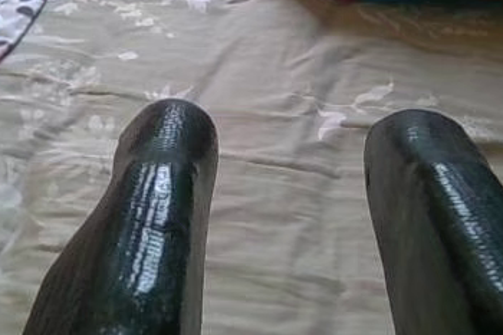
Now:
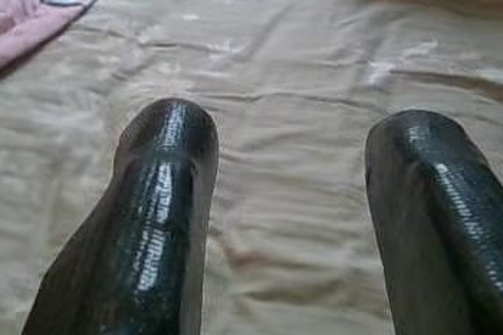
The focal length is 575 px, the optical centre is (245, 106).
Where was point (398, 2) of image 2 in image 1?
[354, 35]
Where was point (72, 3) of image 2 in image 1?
out of view
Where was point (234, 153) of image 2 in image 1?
hidden
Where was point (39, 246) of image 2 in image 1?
out of view
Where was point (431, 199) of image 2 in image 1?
on the gripper
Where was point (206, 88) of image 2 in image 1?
hidden
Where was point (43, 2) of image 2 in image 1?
out of view
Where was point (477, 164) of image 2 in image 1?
on the gripper
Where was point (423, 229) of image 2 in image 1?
on the gripper
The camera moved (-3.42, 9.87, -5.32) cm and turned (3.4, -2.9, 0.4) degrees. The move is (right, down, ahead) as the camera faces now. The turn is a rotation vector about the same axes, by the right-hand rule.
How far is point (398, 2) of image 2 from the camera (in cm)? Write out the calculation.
Match in image 1: (354, 35)
Lens distortion: small
With the camera's turn undone = (354, 35) rotated by (-3.4, 2.9, -0.4) degrees = (383, 68)
Disparity in y = 68 - 2 = 66 px
Pixels from centre = 68 - 106 = -38 px
Depth = (focal length * move down - pixels from centre * move ahead) / disparity = (575 * 9.87 - (-38) * (-5.32)) / 66 = (5675.25 - 202.16) / 66 = 5473.09 / 66 = 82.9 cm
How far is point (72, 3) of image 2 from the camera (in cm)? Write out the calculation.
Match in image 1: out of view, so can't triangulate
Estimated depth: about 74.2 cm
